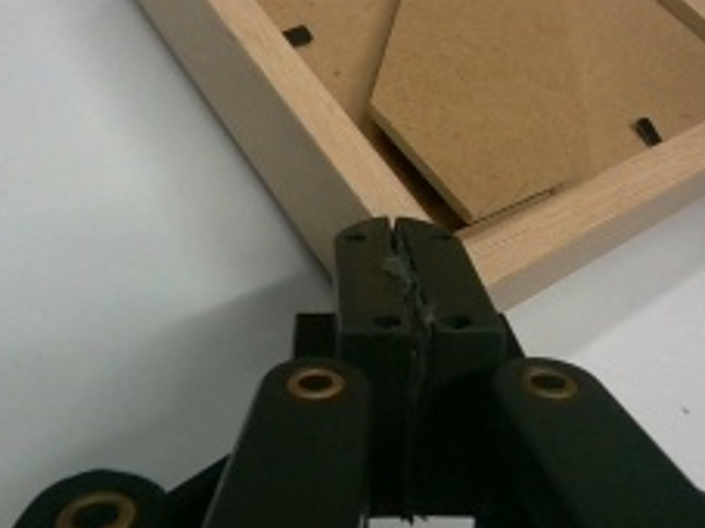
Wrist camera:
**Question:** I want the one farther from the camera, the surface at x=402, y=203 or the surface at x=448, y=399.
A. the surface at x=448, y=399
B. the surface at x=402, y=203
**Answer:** B

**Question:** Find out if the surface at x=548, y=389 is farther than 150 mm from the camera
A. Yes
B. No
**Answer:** B

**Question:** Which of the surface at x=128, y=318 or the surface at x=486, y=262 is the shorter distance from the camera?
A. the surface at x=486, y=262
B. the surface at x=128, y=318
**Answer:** A

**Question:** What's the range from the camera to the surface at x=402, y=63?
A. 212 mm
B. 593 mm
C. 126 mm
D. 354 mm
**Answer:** C

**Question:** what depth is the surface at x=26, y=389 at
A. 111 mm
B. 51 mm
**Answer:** A

